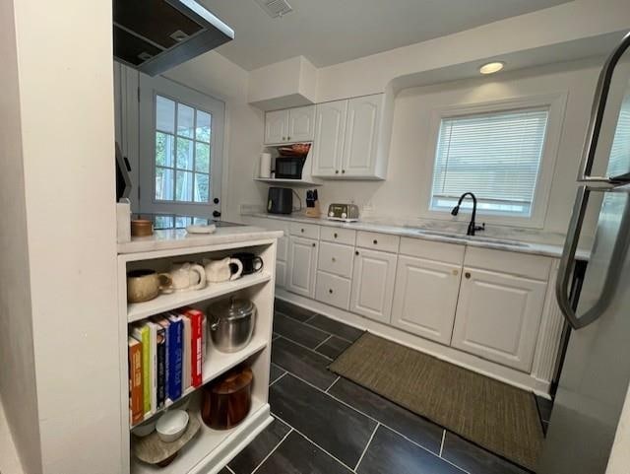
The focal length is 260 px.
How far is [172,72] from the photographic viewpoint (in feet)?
7.46

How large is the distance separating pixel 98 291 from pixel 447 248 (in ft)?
6.46

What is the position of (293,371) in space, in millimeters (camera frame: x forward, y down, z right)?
(1697, 873, -138)

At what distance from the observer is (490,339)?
180cm

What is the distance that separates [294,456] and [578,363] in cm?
113

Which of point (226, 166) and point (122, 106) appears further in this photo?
point (226, 166)

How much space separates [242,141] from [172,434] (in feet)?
9.06

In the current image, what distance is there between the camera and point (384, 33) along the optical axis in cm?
209

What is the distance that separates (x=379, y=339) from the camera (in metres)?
2.19

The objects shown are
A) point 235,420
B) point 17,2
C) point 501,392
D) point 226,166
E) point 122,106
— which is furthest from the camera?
point 226,166

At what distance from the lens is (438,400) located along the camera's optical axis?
1539 millimetres

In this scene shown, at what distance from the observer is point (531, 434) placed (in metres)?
1.36

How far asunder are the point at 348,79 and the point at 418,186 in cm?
126

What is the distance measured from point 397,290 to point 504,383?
905mm

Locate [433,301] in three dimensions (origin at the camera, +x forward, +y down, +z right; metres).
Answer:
(1.99, 0.49, 0.91)

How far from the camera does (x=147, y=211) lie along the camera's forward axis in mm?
2309

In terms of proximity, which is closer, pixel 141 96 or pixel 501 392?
pixel 501 392

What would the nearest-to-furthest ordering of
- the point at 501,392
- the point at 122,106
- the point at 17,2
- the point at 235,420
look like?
the point at 17,2, the point at 235,420, the point at 501,392, the point at 122,106

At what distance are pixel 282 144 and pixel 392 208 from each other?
4.84 feet

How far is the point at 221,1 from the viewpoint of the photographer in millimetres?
1862

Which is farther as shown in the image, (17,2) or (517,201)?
(517,201)

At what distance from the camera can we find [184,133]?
8.13ft

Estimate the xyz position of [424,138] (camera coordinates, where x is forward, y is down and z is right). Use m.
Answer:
(2.52, -0.95, 1.06)
